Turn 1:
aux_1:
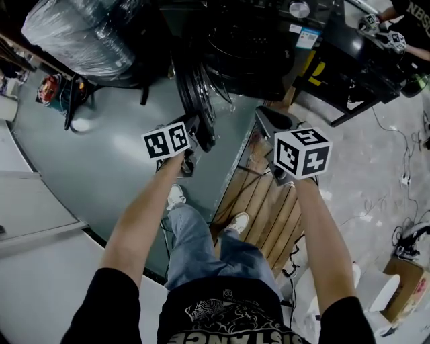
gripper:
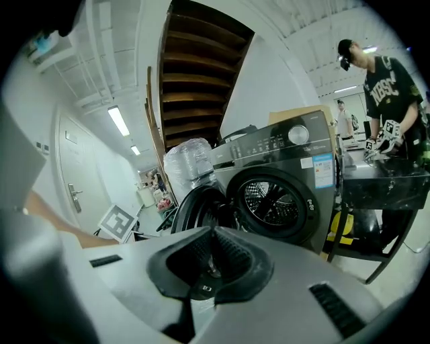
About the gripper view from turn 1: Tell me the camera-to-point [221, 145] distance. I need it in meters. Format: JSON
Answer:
{"answer_m": 0.52}
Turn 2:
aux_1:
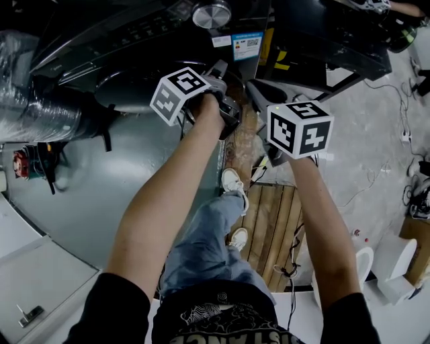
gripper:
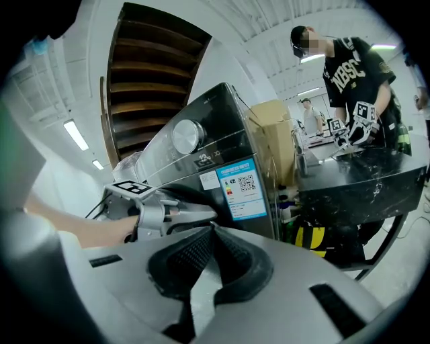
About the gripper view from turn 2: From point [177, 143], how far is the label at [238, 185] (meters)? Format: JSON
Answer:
{"answer_m": 0.14}
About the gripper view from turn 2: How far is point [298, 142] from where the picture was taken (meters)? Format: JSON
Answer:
{"answer_m": 0.54}
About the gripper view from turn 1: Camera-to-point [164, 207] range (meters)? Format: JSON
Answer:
{"answer_m": 1.46}
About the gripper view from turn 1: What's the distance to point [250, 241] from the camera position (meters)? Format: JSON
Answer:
{"answer_m": 0.07}
